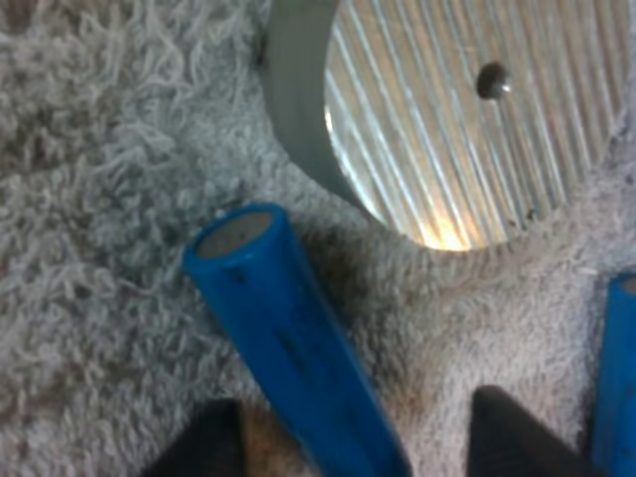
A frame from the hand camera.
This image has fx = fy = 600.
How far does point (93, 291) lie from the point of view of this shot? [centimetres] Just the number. 9.8
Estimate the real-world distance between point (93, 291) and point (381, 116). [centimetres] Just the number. 5.5
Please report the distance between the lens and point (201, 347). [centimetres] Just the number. 10.9
